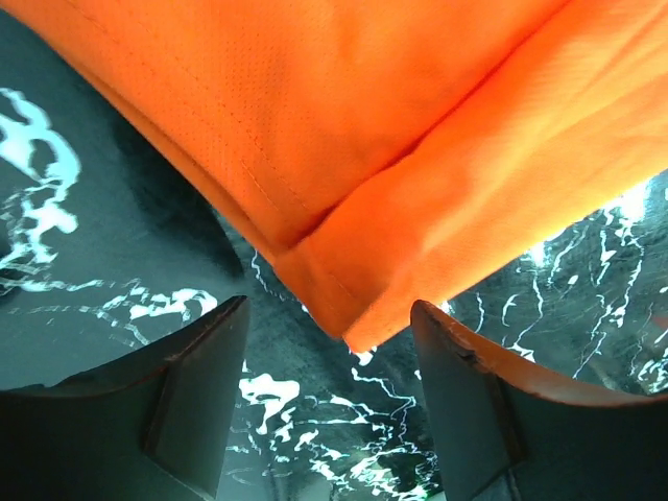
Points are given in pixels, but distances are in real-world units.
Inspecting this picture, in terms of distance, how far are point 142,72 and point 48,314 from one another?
98mm

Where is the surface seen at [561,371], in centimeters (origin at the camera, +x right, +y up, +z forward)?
(16.6, -8.6, 29.7)

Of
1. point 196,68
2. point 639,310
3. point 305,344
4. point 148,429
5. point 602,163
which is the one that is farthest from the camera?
point 639,310

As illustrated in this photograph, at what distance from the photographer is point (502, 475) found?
70mm

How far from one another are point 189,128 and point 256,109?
1.8 cm

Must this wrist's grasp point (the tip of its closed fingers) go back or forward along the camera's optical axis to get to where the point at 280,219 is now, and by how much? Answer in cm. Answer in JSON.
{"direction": "back", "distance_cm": 2.8}

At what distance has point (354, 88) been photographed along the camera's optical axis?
0.354 feet

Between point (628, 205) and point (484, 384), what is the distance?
0.557 feet

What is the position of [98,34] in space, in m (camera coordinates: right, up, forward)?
(-0.051, 0.047, 0.087)

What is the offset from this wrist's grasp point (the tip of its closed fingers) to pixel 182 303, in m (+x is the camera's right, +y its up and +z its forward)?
(-0.057, 0.001, 0.006)

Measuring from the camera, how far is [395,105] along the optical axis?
113 millimetres

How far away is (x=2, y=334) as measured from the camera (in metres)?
0.141

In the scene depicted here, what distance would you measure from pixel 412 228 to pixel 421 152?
0.070ft

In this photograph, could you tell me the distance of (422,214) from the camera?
115mm

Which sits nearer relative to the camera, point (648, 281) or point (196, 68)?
point (196, 68)

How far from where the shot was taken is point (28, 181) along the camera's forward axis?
0.112 m

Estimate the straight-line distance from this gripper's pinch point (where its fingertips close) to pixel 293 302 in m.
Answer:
0.028

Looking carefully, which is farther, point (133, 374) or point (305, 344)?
point (305, 344)

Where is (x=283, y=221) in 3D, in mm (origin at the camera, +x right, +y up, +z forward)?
(-16, 10, 122)

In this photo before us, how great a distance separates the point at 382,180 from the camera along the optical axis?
0.116 metres

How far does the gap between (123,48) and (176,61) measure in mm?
11

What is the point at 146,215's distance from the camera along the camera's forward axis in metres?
0.128

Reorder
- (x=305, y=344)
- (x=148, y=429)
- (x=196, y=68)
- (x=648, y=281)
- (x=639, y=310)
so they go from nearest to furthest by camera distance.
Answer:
1. (x=148, y=429)
2. (x=196, y=68)
3. (x=305, y=344)
4. (x=648, y=281)
5. (x=639, y=310)

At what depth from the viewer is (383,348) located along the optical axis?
0.698 ft

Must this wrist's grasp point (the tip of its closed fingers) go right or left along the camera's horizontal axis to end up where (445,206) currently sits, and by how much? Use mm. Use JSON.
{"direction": "right", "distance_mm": 33}

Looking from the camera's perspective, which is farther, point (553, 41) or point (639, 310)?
point (639, 310)
